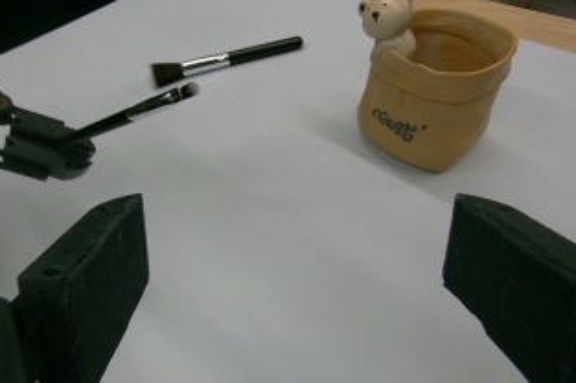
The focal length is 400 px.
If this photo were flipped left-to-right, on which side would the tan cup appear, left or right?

left

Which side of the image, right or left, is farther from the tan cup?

left

